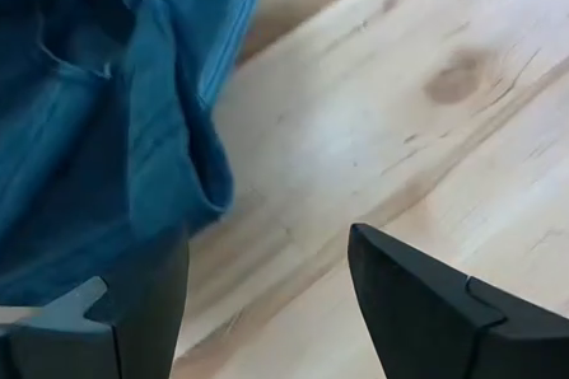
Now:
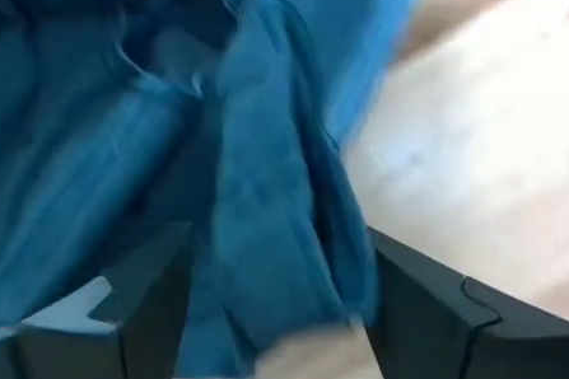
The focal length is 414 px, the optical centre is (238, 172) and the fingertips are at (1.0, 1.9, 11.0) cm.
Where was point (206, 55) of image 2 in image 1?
[113, 46]
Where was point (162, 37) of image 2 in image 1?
[75, 33]
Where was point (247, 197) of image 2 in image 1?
[147, 148]
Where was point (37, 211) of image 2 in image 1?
out of view
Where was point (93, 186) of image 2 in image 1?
[27, 153]
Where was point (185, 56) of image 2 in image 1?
[95, 47]
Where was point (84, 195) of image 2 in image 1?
[20, 161]
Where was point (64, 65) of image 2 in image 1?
out of view
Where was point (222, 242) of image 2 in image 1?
[132, 182]
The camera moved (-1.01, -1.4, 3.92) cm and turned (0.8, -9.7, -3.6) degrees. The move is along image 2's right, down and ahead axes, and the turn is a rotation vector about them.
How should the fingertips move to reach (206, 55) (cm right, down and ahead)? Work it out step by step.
Match in image 1: (113, 46)
Lens distortion: small, but the point shifts too little to triangulate reliably
Estimated depth ≈ 14.1 cm
Right of the camera = (x − centre x) × depth / focal length = (206 − 238) × 14.1 / 414 = -1.1 cm
Down from the camera = (y − centre y) × depth / focal length = (55 − 172) × 14.1 / 414 = -4.0 cm
Offset = (right, down, depth) − fingertips = (-1.1, -4.0, 14.1) − (1.0, 1.9, 11.0) = (-2.1, -5.9, 3.1) cm
Is that point where the fingertips would close? no
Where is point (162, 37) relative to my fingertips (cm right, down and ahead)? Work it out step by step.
Match in image 1: (75, 33)
Lens distortion: small
With the camera's turn undone = (75, 33) rotated by (-0.8, 9.7, 3.6) degrees = (160, 39)
Shift in x = 160 − 162 = -2 px, too small to triangulate
Estimated depth ≈ 14.4 cm
Right of the camera = (x − centre x) × depth / focal length = (162 − 238) × 14.4 / 414 = -2.6 cm
Down from the camera = (y − centre y) × depth / focal length = (37 − 172) × 14.4 / 414 = -4.7 cm
Offset = (right, down, depth) − fingertips = (-2.6, -4.7, 14.4) − (1.0, 1.9, 11.0) = (-3.6, -6.6, 3.4) cm
Is that point where the fingertips would close? no
